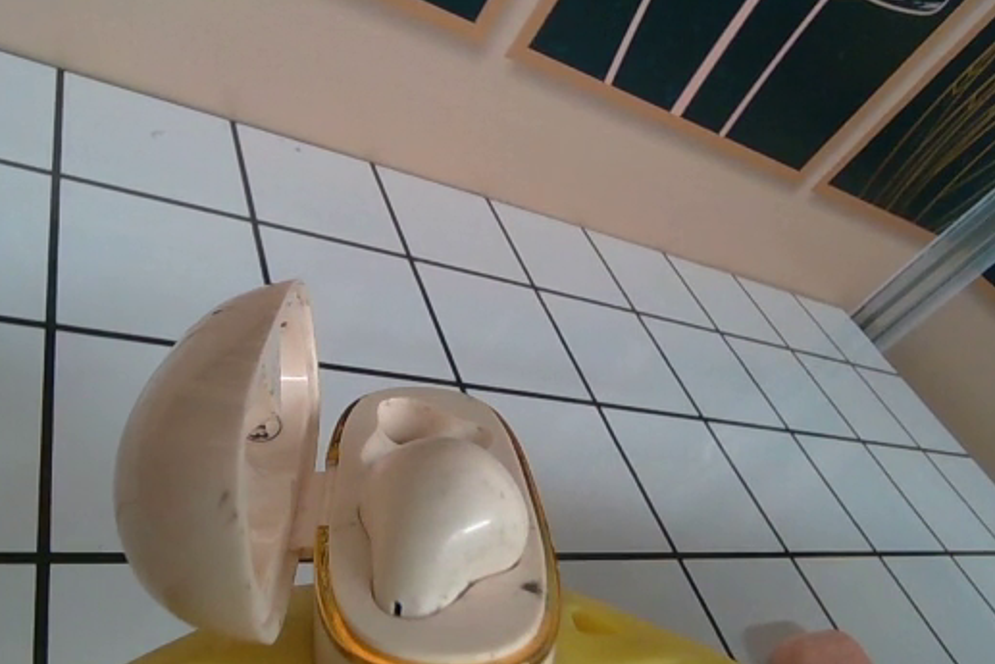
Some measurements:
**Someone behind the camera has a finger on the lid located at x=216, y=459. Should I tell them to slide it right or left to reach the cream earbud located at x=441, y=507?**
right

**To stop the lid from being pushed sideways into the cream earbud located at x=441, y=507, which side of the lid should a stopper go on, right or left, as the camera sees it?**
right

